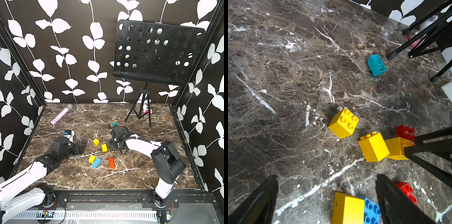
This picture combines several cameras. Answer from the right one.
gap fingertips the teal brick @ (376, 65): 309 mm.
